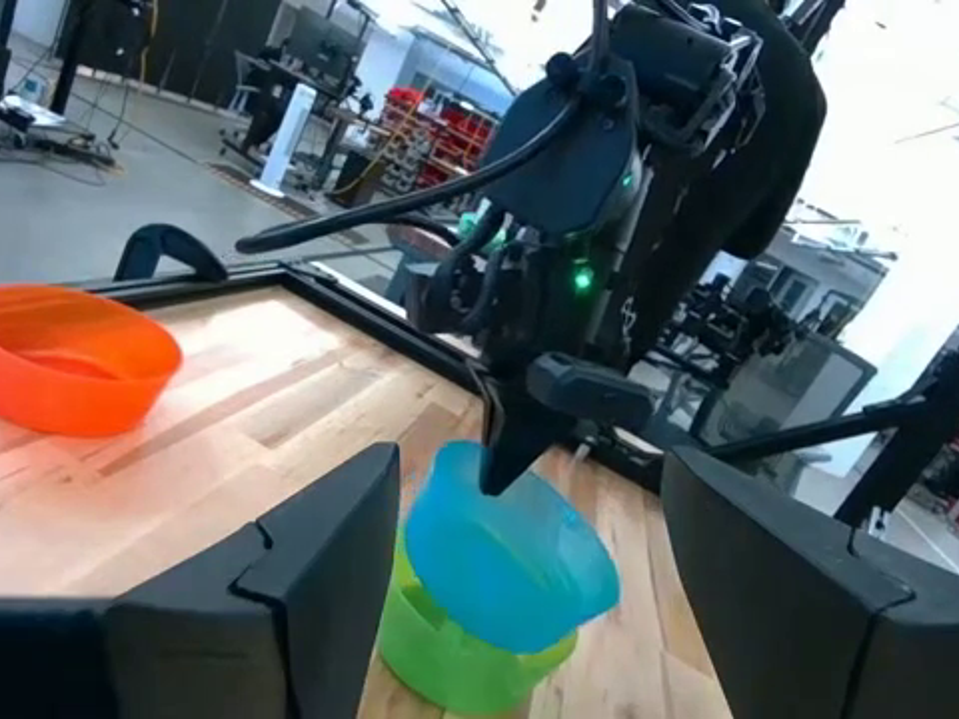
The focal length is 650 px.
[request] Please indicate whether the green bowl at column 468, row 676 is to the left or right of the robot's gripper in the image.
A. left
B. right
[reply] A. left
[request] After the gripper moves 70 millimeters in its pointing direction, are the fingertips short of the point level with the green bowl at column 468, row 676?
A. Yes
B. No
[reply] A. Yes
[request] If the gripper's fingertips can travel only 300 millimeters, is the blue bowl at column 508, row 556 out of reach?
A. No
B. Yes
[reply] A. No
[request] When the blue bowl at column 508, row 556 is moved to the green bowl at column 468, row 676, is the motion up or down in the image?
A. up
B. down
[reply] B. down
